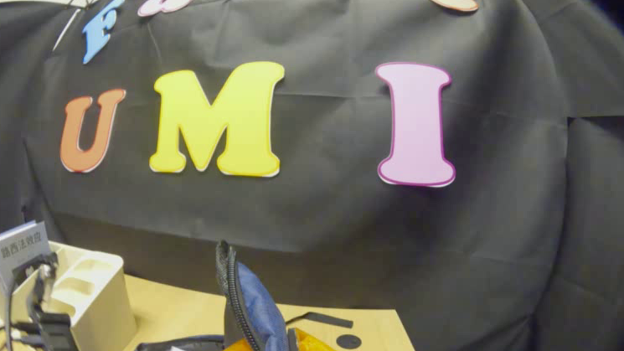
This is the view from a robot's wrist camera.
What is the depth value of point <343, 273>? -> Close to 596 mm.
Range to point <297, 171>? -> 594 mm, roughly.
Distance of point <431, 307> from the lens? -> Around 566 mm.
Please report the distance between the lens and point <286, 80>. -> Roughly 610 mm from the viewpoint.
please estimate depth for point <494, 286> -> That's 516 mm.
